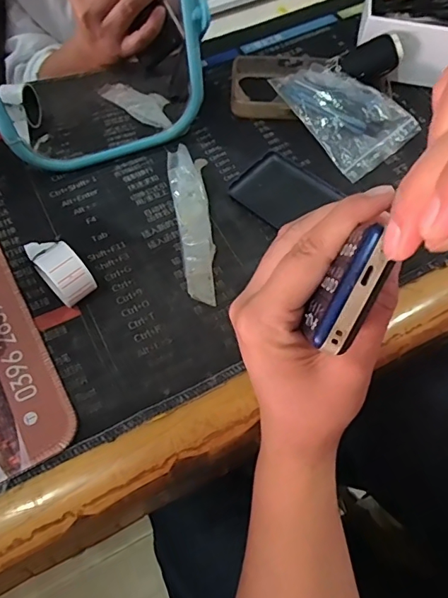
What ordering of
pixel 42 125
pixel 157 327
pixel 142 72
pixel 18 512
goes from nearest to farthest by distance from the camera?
pixel 18 512 → pixel 157 327 → pixel 42 125 → pixel 142 72

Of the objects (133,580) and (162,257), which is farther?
(133,580)

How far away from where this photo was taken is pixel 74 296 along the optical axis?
0.948 ft

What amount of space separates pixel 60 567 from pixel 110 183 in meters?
0.830

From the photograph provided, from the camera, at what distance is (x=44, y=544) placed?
0.837 ft

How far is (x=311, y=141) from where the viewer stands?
368mm

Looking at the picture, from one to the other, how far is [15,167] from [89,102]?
127 mm

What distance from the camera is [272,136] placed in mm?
377

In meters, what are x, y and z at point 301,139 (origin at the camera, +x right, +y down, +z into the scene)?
(0.062, -0.129, 0.372)

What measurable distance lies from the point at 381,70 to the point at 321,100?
0.058m

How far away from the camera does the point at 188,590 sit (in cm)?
50.0

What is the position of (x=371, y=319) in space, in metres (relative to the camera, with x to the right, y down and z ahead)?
(0.067, 0.009, 0.211)

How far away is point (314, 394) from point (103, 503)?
13.9cm

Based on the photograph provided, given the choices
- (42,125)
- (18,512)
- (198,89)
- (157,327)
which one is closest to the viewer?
(18,512)

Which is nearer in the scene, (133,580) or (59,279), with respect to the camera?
(59,279)

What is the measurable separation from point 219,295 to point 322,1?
35.1cm

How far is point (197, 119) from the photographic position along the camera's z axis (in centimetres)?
38.2

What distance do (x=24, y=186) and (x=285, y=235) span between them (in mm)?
228

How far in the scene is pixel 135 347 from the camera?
0.975ft

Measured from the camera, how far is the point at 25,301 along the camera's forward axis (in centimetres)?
30.6

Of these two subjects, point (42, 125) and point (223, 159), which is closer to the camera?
point (223, 159)

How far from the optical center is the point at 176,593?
0.509 m

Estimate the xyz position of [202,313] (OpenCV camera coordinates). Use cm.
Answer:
(-1.4, 1.0, 30.6)
